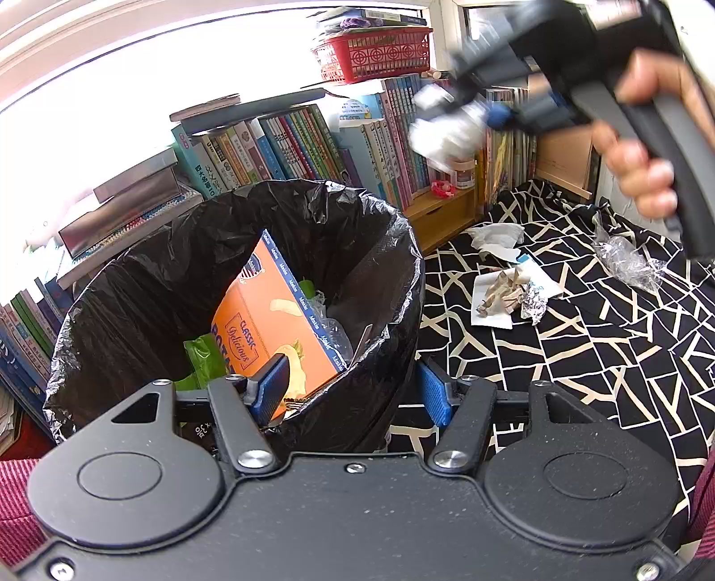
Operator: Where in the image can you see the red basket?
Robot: (375, 53)
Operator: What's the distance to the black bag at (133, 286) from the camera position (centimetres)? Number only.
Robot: 25.8
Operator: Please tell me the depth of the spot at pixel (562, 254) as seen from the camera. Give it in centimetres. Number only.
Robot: 52.6
